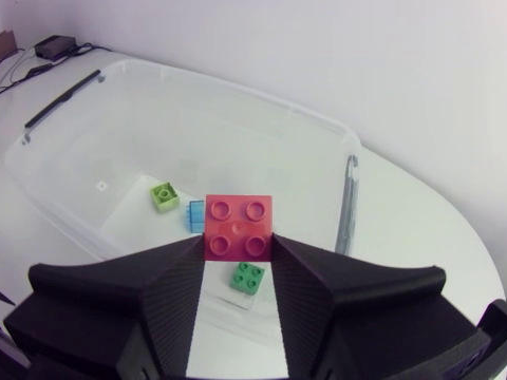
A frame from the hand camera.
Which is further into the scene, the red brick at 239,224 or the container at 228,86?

The container.

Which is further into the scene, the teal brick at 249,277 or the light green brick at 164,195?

The light green brick.

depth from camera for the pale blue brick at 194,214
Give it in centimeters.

~29.3cm.

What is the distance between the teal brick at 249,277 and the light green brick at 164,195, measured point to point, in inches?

~6.3in.

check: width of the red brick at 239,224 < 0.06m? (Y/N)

Y.

